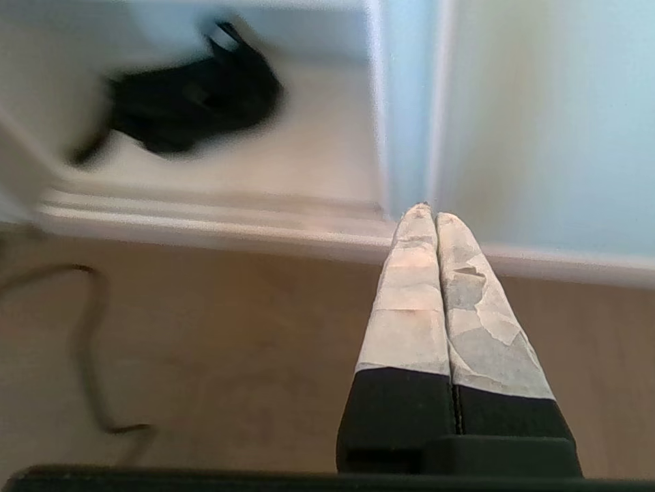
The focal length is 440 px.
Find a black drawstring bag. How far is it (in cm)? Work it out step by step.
Pixel: (187, 103)
Edges: (73, 165), (264, 58)
Apparent size = sqrt((264 - 73)**2 + (165 - 58)**2) = 219 px
True size ~ 51.2 cm
Distance from the camera = focal length * true size / apparent size = 440 * 51.2 / 219 = 102.9 cm
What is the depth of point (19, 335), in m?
0.894
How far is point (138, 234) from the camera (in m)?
0.989
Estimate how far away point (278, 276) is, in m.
0.964
